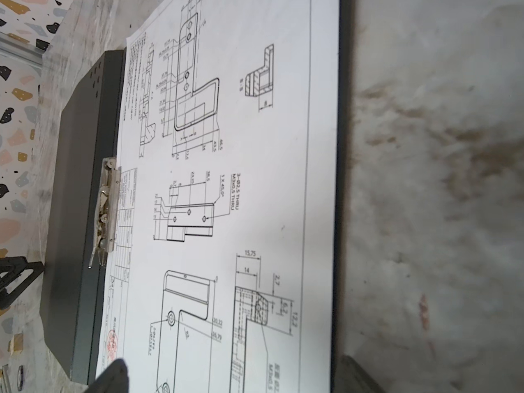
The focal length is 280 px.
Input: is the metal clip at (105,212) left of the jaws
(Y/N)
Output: Y
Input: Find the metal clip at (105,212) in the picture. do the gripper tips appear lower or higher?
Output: lower
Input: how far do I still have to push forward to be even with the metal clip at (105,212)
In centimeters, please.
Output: 17.5 centimeters
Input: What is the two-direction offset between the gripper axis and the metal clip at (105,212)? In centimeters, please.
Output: 11.9 centimeters to the left, then 3.0 centimeters down
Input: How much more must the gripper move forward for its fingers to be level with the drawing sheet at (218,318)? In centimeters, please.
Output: 3.9 centimeters
